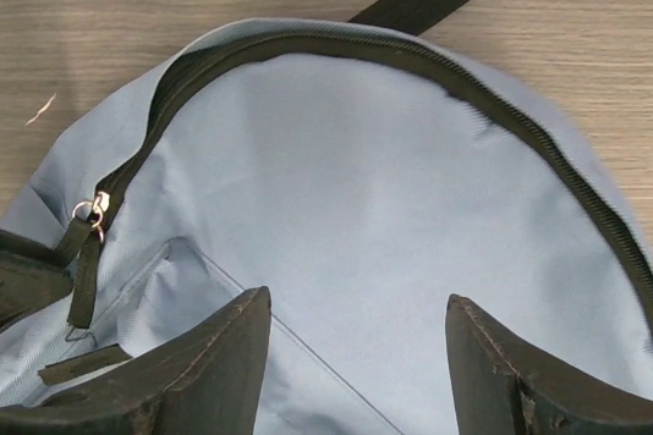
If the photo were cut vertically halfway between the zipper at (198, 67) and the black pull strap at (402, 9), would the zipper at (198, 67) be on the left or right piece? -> left
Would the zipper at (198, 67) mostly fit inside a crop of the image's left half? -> yes
